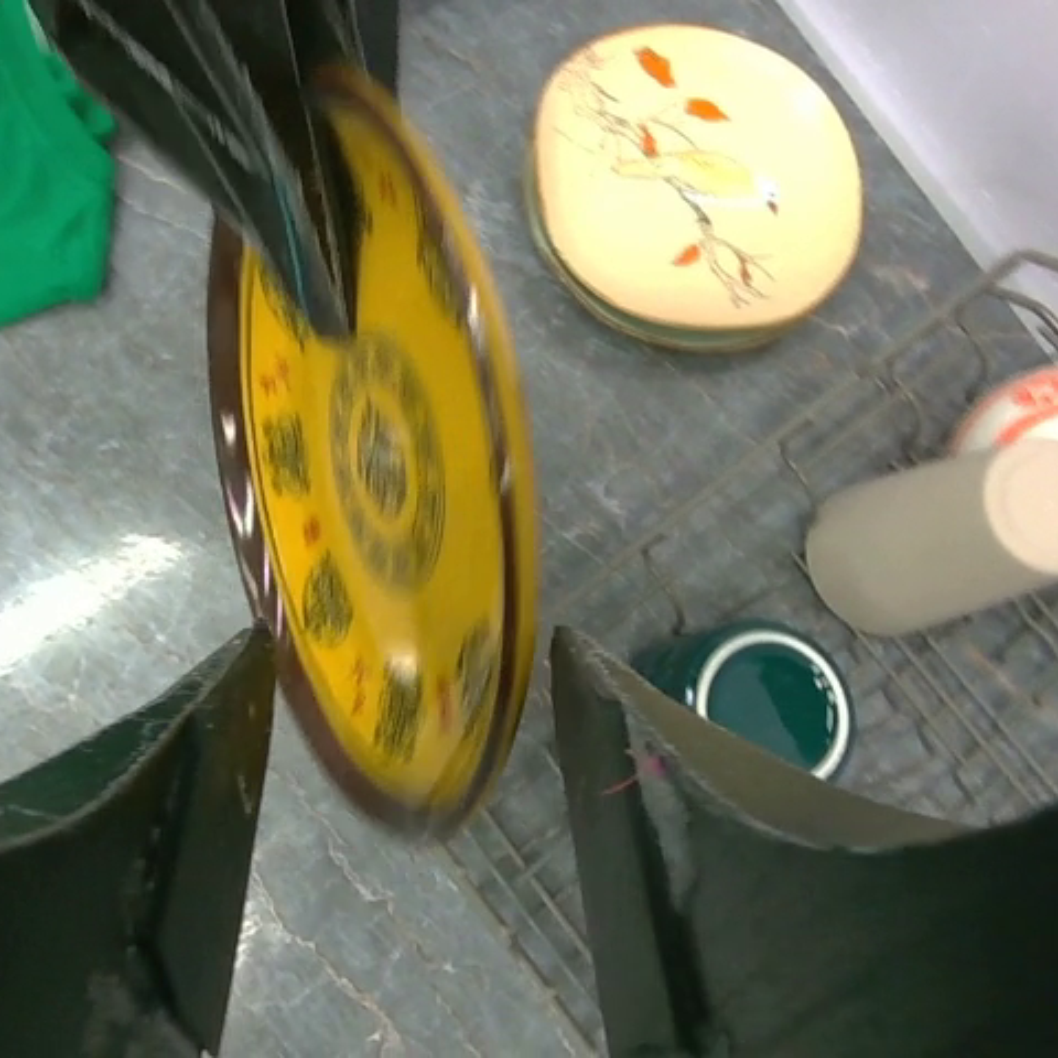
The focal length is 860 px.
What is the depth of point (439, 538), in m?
0.17
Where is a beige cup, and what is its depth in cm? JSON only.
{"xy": [915, 549], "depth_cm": 40.1}
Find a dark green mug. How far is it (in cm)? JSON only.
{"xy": [752, 677], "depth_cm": 37.5}
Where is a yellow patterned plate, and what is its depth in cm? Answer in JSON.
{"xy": [371, 450], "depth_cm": 19.2}
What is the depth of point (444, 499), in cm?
16.5
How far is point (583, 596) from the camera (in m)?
0.47
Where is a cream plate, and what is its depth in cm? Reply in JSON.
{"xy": [699, 186], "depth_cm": 51.3}
